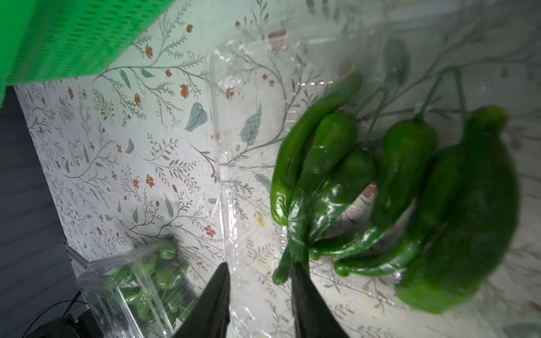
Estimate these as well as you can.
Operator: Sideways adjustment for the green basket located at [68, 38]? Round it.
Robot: left: 15 centimeters
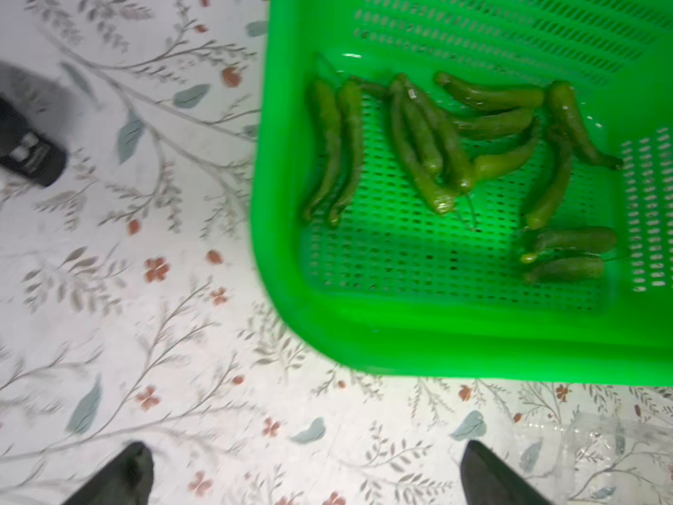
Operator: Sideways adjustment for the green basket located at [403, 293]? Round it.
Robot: right: 8 centimeters
